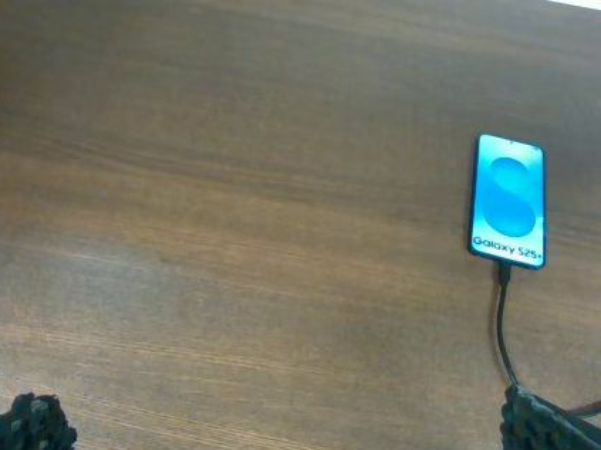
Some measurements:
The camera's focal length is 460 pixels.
Is the phone small enough across to fit a 5 centimetres opening? (yes/no)
no
Please report the distance between the lens and the phone. [centimeters]
roughly 45.7 centimetres
